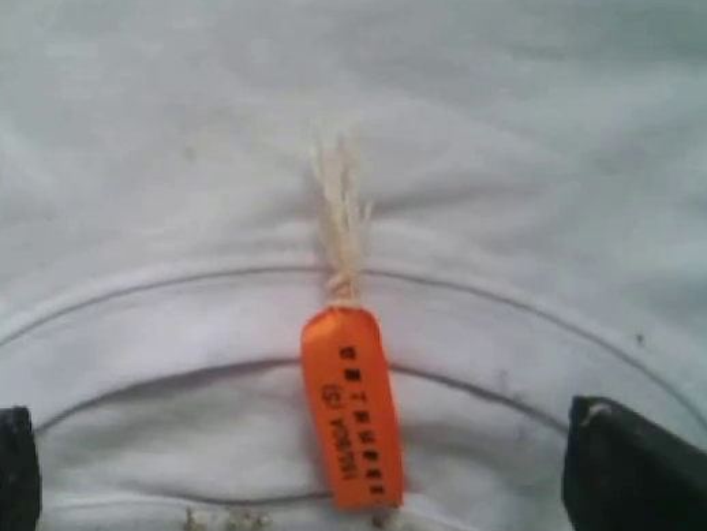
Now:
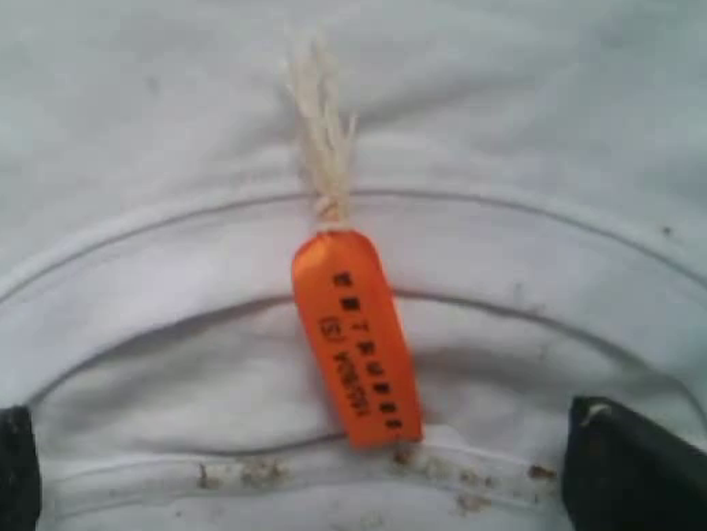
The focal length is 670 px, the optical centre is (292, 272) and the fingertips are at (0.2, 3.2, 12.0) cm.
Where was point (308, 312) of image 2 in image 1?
[312, 378]
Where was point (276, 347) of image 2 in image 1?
[272, 406]
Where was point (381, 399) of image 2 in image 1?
[369, 465]
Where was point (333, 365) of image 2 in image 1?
[329, 429]
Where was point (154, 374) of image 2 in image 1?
[155, 420]
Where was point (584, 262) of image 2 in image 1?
[564, 358]
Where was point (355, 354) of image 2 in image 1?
[351, 421]
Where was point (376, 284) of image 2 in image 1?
[376, 359]
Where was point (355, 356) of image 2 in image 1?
[350, 423]
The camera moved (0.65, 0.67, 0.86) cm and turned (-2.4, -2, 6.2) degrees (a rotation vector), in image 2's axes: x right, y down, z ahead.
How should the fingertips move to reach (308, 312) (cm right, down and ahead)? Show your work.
Same point in image 1: (312, 378)
Lens distortion: small
With the camera's turn undone = (312, 378) rotated by (2.4, 2, -6.2) degrees = (345, 346)
Parallax in x = 345 - 308 = 37 px
Pixels from centre = 345 - 292 = 53 px
Depth = (focal length · move right - pixels from centre · move ahead) / parallax = (670 · 0.65 - 53 · 0.86) / 37 = (435.5 - 45.58) / 37 = 389.92 / 37 = 10.5 cm
Right of the camera = (x - centre x) · depth / focal length = (308 - 292) · 10.5 / 670 = 0.3 cm
Down from the camera = (y - centre y) · depth / focal length = (312 - 272) · 10.5 / 670 = 0.6 cm
From the fingertips = (right, down, depth) - fingertips = (0.3, 0.6, 10.5) - (0.2, 3.2, 12.0) = (0.1, -2.6, -1.5) cm
Between the fingers? no
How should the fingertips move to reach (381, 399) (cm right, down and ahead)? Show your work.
Same point in image 1: (369, 465)
Lens distortion: small
With the camera's turn undone = (369, 465) rotated by (2.4, 2, -6.2) degrees = (411, 425)
Parallax in x = 411 - 381 = 30 px
Pixels from centre = 411 - 292 = 119 px
Depth = (focal length · move right - pixels from centre · move ahead) / parallax = (670 · 0.65 - 119 · 0.86) / 30 = (435.5 - 102.34) / 30 = 333.16 / 30 = 11.1 cm
Right of the camera = (x - centre x) · depth / focal length = (381 - 292) · 11.1 / 670 = 1.5 cm
Down from the camera = (y - centre y) · depth / focal length = (399 - 272) · 11.1 / 670 = 2.1 cm
From the fingertips = (right, down, depth) - fingertips = (1.5, 2.1, 11.1) - (0.2, 3.2, 12.0) = (1.3, -1.1, -0.9) cm
Between the fingers? maybe
